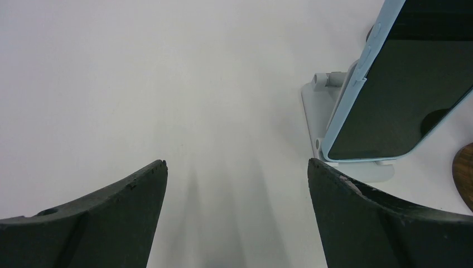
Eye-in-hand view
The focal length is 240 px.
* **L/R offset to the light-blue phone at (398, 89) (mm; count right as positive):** 94
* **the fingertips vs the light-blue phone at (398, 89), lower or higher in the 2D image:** lower
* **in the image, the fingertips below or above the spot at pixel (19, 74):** below
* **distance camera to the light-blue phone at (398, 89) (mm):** 138
